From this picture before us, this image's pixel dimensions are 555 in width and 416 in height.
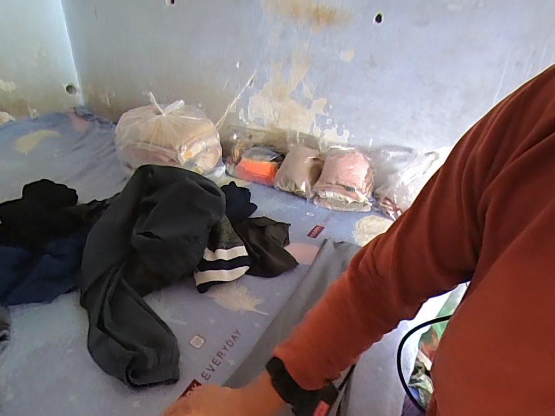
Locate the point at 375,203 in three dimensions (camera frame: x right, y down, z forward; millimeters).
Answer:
(326, -17, 1053)

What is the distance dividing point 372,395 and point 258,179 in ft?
2.840

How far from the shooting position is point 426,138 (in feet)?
3.391

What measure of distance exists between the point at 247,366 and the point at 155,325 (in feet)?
0.668

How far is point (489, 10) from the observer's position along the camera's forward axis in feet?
2.721

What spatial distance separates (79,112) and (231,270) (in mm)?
1622

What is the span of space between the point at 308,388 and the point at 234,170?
1017 mm

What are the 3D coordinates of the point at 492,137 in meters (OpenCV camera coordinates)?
(0.168, -0.055, 0.248)

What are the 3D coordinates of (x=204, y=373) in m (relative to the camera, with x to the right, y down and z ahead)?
(-0.130, 0.293, 0.556)

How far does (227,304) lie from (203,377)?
17.0 cm

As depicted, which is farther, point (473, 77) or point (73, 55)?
point (73, 55)

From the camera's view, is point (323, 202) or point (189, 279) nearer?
point (189, 279)

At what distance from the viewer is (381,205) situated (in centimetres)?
104.6

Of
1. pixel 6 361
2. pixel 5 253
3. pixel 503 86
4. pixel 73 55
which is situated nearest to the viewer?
pixel 6 361

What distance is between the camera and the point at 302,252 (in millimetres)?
864

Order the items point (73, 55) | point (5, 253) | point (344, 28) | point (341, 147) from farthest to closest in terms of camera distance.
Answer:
point (73, 55), point (341, 147), point (344, 28), point (5, 253)

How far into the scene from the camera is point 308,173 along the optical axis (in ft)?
3.640

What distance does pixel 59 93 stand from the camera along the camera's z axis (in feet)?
5.726

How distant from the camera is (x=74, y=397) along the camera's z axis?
0.504 meters

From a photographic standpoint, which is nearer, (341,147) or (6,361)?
(6,361)

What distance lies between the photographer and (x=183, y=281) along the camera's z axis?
2.446ft

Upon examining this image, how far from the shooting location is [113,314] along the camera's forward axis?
0.617 metres

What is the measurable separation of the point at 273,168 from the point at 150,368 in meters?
0.849
